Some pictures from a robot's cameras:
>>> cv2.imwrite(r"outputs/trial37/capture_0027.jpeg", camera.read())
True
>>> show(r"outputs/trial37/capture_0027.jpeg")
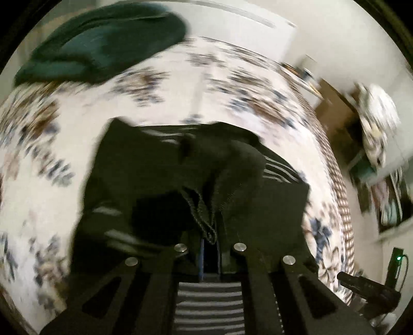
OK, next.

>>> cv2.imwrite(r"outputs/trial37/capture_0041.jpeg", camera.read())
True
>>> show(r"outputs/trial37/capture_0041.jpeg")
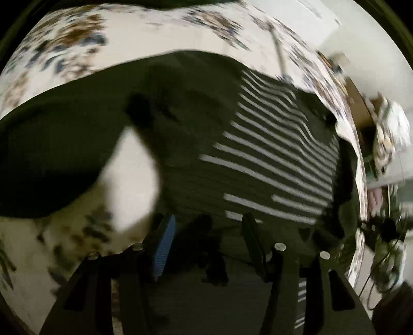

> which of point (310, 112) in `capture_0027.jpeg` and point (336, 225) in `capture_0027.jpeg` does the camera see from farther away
Point (310, 112) in `capture_0027.jpeg`
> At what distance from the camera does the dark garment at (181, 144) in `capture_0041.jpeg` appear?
15.9 centimetres
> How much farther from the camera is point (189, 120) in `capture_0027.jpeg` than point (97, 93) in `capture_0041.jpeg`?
26.1 centimetres
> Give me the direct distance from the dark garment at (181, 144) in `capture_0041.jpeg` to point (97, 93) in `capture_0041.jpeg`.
12.1 centimetres
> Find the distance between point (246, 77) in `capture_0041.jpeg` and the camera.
22.5 centimetres
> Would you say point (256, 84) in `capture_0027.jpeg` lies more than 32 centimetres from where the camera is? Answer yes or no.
Yes
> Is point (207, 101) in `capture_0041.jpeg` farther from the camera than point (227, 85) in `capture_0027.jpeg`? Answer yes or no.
No
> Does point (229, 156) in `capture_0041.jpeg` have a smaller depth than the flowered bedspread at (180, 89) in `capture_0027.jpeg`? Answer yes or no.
Yes
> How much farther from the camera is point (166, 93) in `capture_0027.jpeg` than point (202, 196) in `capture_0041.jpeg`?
27.3 centimetres
